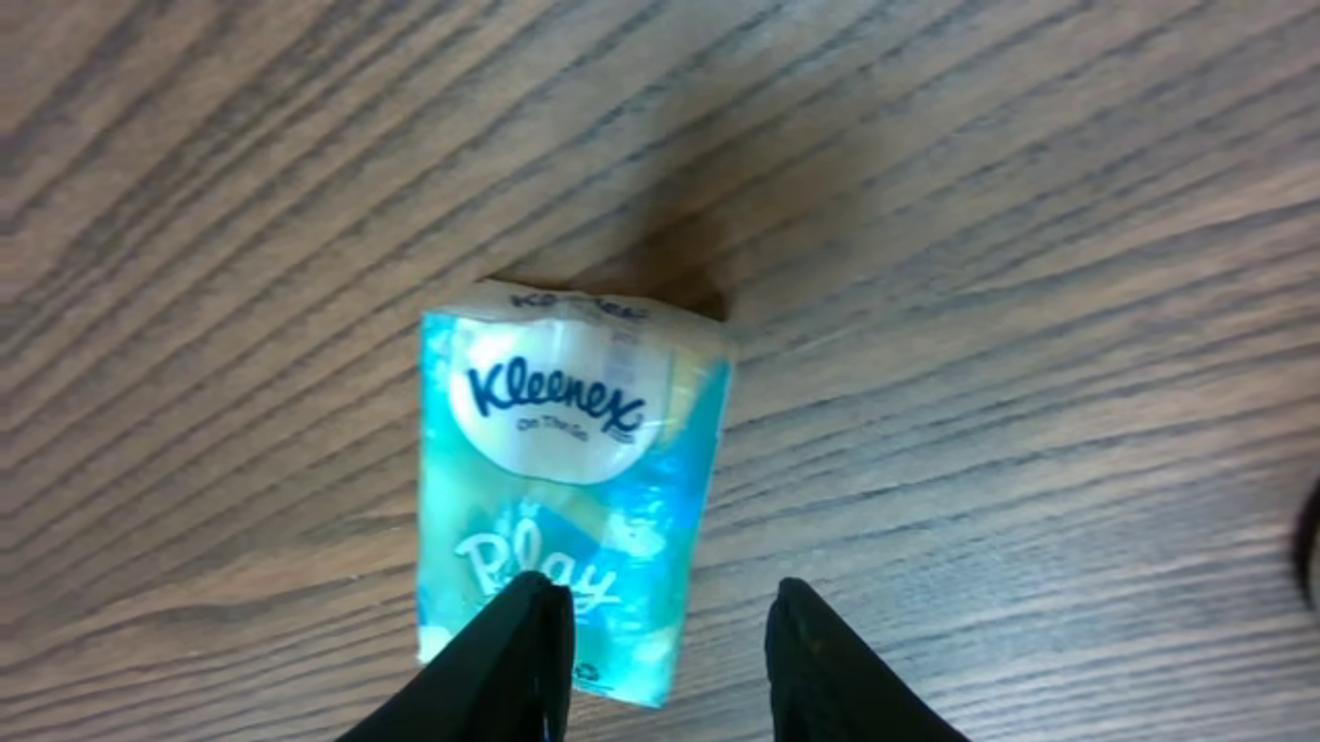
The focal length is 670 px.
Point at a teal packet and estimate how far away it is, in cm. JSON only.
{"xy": [574, 380], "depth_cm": 10.8}
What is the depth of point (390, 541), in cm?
15.6
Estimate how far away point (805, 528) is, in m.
0.14
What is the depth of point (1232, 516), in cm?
12.9
